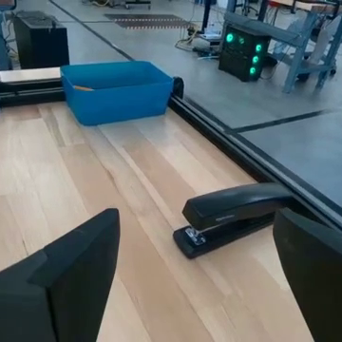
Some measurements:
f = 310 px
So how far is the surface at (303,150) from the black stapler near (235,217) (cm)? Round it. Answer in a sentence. The distance separating the surface at (303,150) and the black stapler near (235,217) is roughly 217 centimeters.
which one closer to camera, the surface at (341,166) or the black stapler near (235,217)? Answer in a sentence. Of the surface at (341,166) and the black stapler near (235,217), the lower depth value goes to the black stapler near (235,217).
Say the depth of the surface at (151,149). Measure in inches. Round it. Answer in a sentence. The distance from the camera to the surface at (151,149) is 19 inches.
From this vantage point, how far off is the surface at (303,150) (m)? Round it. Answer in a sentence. The depth of the surface at (303,150) is 2.29 meters.
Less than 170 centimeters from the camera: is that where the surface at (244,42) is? No
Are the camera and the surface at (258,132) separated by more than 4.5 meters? No
